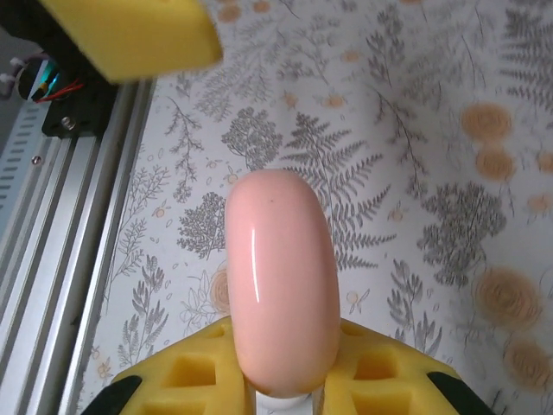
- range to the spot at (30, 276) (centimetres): 30.2
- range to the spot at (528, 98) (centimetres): 28.7
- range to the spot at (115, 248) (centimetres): 29.6
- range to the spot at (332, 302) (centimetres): 6.0
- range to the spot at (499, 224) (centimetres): 25.0
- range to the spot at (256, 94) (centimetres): 33.9
